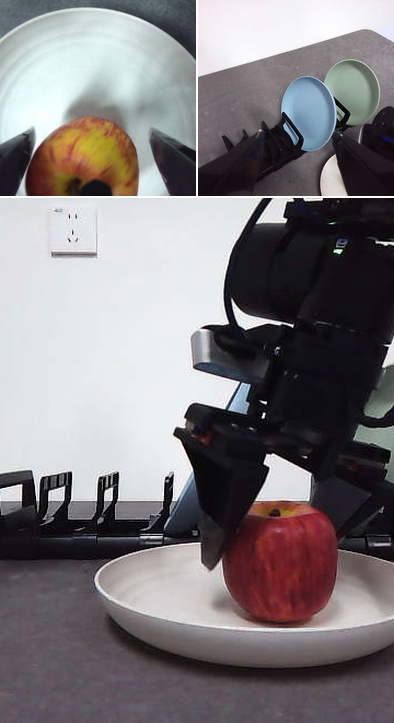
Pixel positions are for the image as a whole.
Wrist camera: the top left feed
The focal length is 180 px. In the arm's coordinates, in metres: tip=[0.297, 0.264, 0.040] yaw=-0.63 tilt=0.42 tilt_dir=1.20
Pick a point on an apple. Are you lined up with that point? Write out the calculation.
Apple: at (85, 159)
Spot straight below the gripper: (92, 133)
Gap right in the image ≈ 0.001 m
Gap up in the image ≈ -0.007 m
Image right, in the arm's axes = (cos(yaw), sin(yaw)) = (cos(-0.63), sin(-0.63)) = (0.808, -0.589)
Image up, in the arm's axes = (-sin(yaw), cos(yaw)) = (0.589, 0.808)
Move = gap right · image right + gap up · image up = 0.001 · (0.808, -0.589) + (-0.007) · (0.589, 0.808) = (-0.003, -0.006) m
Goal = tip + move = (0.297, 0.264) + (-0.003, -0.006) = (0.294, 0.258) m
Distance to move = √((-0.003)² + (-0.006)²) = 0.007 m
Lined up (within 0.02 m)? 0.007 < 0.02, so yes
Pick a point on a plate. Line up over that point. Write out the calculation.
Plate: at (89, 73)
Spot straight below the gripper: (92, 133)
Gap right in the image ≈ -0.006 m
Gap up in the image ≈ 0.047 m
Image right, in the arm's axes = (cos(yaw), sin(yaw)) = (cos(-0.63), sin(-0.63)) = (0.808, -0.589)
Image up, in the arm's axes = (-sin(yaw), cos(yaw)) = (0.589, 0.808)
Move = gap right · image right + gap up · image up = -0.006 · (0.808, -0.589) + 0.047 · (0.589, 0.808) = (0.023, 0.042) m
Goal = tip + move = (0.297, 0.264) + (0.023, 0.042) = (0.320, 0.306) m
Distance to move = √(0.023² + 0.042²) = 0.048 m
Already lined up (within 0.02 m)? 0.048 ≥ 0.02, so no
